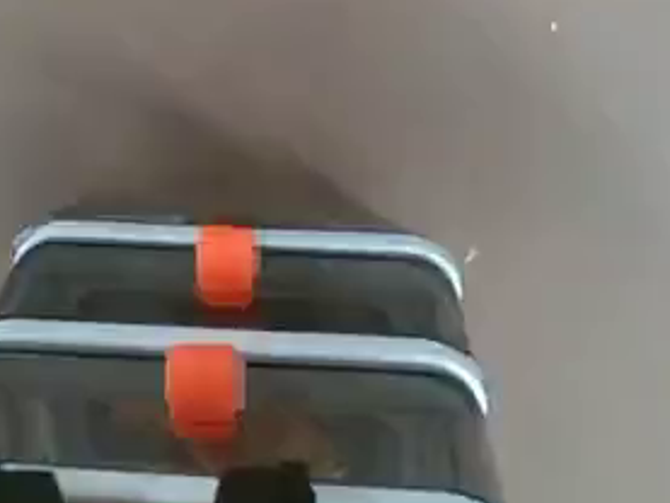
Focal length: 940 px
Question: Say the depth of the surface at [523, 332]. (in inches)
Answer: 11.4 in

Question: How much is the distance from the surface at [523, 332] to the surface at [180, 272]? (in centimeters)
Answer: 10.5 cm

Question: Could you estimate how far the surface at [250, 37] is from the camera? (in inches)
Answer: 9.4 in

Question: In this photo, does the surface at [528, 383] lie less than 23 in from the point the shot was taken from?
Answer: Yes

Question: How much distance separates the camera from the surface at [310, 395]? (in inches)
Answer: 8.4 in

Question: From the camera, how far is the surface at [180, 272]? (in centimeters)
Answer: 25.3 cm

